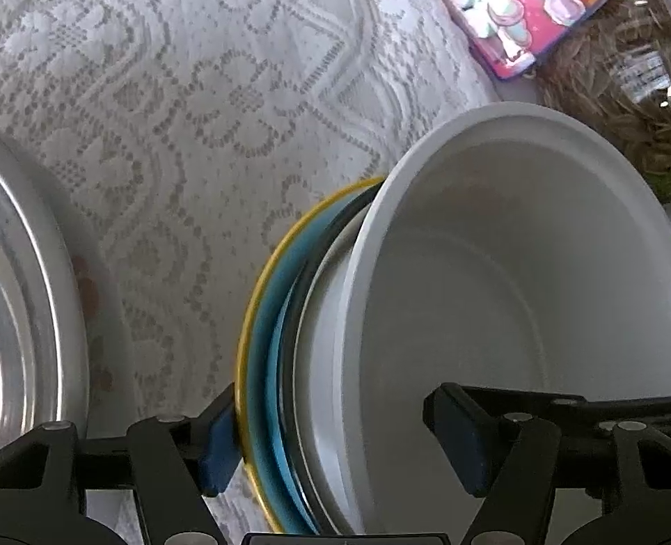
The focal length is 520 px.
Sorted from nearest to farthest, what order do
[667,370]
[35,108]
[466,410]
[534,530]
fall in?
1. [534,530]
2. [466,410]
3. [667,370]
4. [35,108]

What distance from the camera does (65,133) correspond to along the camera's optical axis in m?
0.19

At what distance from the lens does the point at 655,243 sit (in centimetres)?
14.7

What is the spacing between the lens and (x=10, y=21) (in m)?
0.19

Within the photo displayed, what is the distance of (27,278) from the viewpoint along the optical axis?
12.8cm

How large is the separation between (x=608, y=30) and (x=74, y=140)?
0.32 m

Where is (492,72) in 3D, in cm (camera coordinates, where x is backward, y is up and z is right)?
(-33.7, 14.2, 11.1)

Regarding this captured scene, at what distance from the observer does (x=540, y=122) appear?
133 millimetres

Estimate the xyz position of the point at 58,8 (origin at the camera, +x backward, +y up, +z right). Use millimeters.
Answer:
(-204, 129, -136)

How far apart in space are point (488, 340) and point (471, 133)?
0.259 feet

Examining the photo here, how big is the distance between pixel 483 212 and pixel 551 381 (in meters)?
0.07

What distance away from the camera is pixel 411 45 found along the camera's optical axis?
29.8cm

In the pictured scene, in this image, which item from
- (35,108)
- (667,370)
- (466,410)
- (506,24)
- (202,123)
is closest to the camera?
(466,410)

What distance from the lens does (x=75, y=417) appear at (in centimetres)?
11.6

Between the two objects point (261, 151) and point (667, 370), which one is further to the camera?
point (261, 151)

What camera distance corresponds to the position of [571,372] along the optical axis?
0.17 metres

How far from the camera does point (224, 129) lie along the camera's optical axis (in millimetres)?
228

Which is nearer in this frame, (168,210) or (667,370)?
(667,370)

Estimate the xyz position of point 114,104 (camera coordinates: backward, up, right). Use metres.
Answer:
(-0.206, 0.074, -0.097)

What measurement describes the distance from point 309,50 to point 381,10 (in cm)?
7.3

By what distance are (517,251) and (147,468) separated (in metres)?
0.14

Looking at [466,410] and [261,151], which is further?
[261,151]

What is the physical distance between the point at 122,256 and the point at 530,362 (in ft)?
0.52
